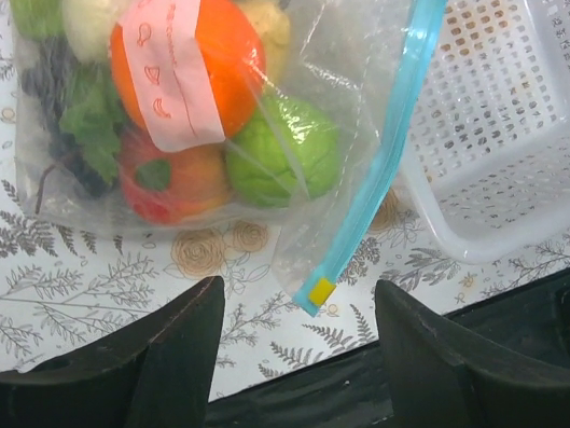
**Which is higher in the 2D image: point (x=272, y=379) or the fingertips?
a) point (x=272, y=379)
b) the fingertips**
b

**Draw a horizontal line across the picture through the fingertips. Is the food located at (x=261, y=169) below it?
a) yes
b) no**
b

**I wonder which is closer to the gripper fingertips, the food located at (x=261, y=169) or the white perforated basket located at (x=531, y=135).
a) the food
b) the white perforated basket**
a

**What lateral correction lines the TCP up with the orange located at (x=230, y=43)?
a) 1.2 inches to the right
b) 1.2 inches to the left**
b

